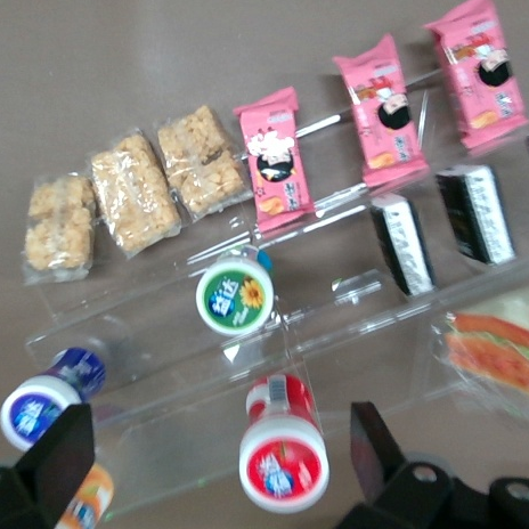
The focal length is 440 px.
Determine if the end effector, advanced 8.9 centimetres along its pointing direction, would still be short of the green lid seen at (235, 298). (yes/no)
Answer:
Yes
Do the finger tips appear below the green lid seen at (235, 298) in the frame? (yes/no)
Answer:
Yes
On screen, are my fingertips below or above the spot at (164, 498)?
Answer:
Above
